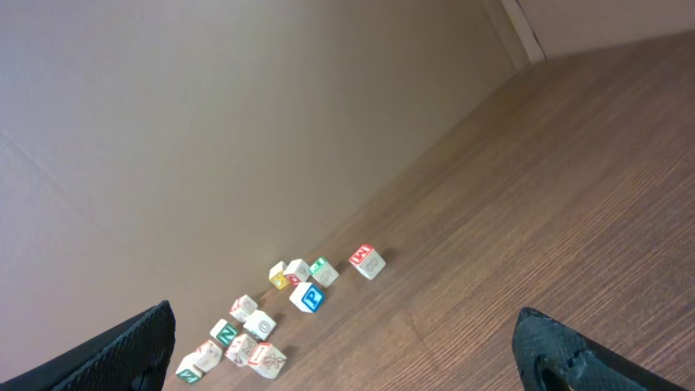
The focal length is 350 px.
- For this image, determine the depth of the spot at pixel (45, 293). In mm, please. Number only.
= 546
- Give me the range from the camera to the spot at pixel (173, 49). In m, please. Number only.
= 0.517
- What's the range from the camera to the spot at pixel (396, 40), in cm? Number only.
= 60.4
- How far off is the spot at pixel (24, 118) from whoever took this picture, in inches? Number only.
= 19.1
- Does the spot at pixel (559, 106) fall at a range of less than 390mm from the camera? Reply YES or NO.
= NO
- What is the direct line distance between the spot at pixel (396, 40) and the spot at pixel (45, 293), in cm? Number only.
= 70.2
